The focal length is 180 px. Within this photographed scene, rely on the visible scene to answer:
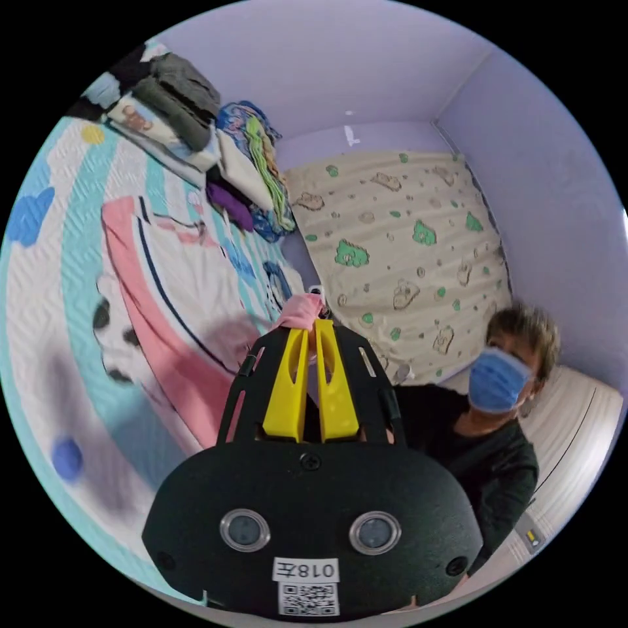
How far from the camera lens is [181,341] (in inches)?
10.20

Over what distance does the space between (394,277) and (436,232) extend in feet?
2.074

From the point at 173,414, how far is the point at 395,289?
1614mm

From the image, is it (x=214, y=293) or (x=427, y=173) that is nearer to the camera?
(x=214, y=293)

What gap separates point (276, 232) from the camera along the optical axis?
1.375 m

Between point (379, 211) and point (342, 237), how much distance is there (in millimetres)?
421

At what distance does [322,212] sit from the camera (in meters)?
1.398

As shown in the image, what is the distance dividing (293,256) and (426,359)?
1570mm

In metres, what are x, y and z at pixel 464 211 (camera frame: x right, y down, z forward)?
(1.507, -1.096, 1.309)

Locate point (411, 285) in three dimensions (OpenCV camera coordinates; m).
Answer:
(0.834, -0.300, 1.474)

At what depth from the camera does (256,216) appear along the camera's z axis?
3.231 ft

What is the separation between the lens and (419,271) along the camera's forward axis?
57.10 inches

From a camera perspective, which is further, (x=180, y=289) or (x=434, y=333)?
(x=434, y=333)

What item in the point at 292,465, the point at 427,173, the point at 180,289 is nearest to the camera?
the point at 292,465

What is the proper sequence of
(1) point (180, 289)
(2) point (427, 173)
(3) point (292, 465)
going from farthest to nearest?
(2) point (427, 173), (1) point (180, 289), (3) point (292, 465)

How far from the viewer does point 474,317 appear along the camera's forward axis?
1483 mm

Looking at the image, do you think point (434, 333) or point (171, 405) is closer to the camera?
point (171, 405)

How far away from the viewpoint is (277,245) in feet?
5.134

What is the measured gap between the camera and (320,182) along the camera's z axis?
54.30 inches

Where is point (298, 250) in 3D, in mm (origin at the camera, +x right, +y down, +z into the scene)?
(-147, -593, 1525)

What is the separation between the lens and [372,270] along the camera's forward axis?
147.0 cm

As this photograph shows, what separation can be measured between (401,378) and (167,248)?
1.873 m

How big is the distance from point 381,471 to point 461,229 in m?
2.130
